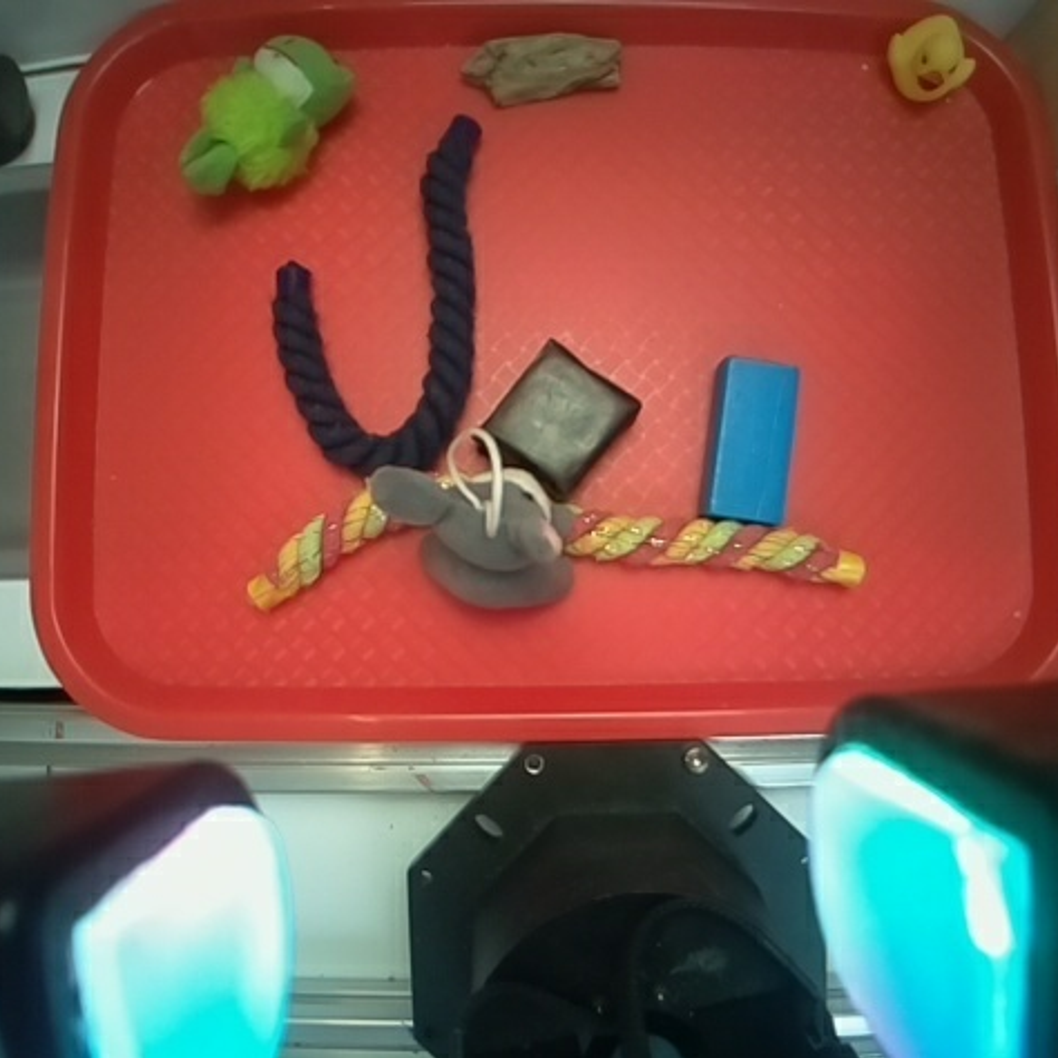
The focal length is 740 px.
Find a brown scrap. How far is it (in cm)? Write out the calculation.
Pixel: (545, 65)
Opposite edges: (465, 78), (620, 56)
Size in pixels = sqrt((620 - 465)^2 + (78 - 56)^2) = 157 px
True size: about 6.3 cm
Depth = focal length * true size / size in pixels = 740 * 6.3 / 157 = 29.7 cm
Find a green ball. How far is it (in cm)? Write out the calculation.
Pixel: (262, 117)
Opposite edges: (211, 88), (311, 154)
Size in pixels = sqrt((311 - 211)^2 + (154 - 88)^2) = 120 px
True size: about 4.3 cm
Depth = focal length * true size / size in pixels = 740 * 4.3 / 120 = 26.5 cm
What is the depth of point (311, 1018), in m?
0.273
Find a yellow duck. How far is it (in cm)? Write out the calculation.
Pixel: (929, 56)
Opposite edges: (892, 78), (965, 43)
Size in pixels = sqrt((965 - 892)^2 + (78 - 43)^2) = 81 px
True size: about 3.0 cm
Depth = focal length * true size / size in pixels = 740 * 3.0 / 81 = 27.4 cm
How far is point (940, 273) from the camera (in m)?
0.294
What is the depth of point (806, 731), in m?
0.274
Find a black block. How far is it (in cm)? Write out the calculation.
Pixel: (559, 409)
Opposite edges: (523, 465), (597, 373)
Size in pixels = sqrt((597 - 523)^2 + (465 - 373)^2) = 118 px
True size: about 4.3 cm
Depth = focal length * true size / size in pixels = 740 * 4.3 / 118 = 27.0 cm
